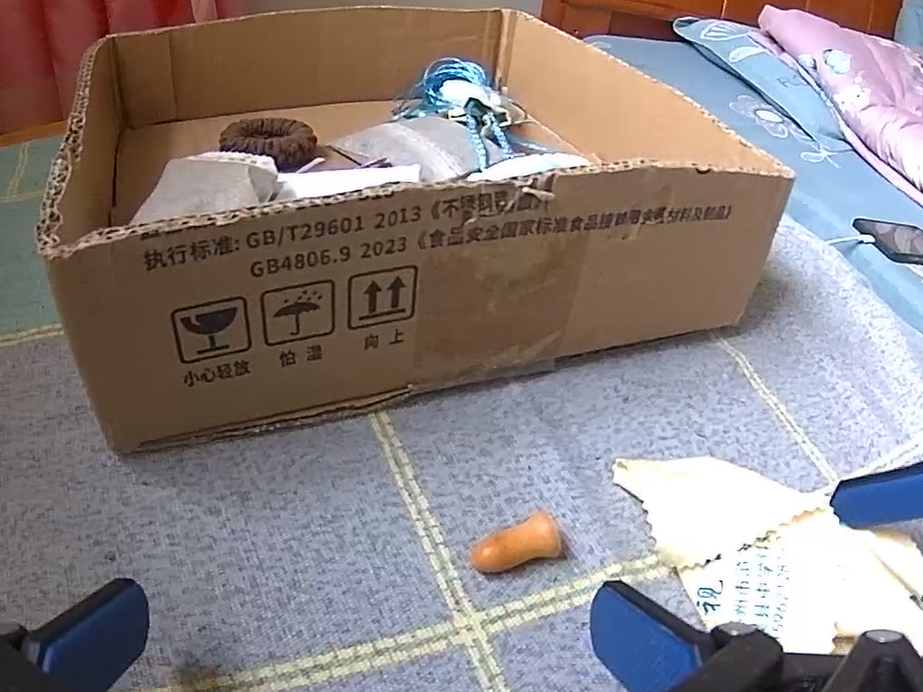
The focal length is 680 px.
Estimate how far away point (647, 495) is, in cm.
18.8
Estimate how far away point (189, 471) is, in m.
0.199
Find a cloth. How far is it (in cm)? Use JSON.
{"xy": [769, 531], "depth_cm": 17.2}
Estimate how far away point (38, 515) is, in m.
0.185
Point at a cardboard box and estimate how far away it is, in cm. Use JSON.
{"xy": [378, 324], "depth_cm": 19.3}
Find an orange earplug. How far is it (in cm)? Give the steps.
Position in the image: (514, 537)
Endpoints: (469, 555), (562, 531)
Span in pixels = √((562 - 469)² + (555 - 531)²) = 96 px
True span ≈ 2.6 cm
Distance from the camera = focal length × true span / span in pixels = 680 × 2.6 / 96 = 18.4 cm
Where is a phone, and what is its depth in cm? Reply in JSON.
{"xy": [904, 241], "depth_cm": 58.6}
